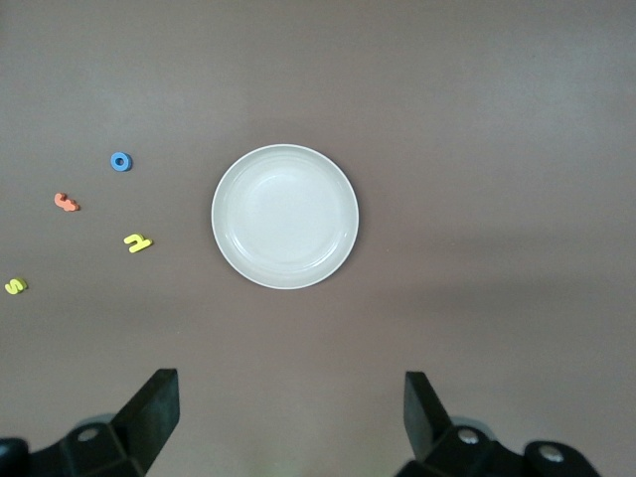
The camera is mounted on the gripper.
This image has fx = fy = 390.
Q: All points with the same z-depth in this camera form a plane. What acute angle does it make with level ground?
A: 12°
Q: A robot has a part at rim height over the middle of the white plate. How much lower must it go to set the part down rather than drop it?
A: 19 millimetres
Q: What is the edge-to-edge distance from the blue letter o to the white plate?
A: 124 millimetres
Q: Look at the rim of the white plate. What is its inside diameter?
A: 187 millimetres
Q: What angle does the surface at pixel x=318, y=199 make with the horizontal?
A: 3°
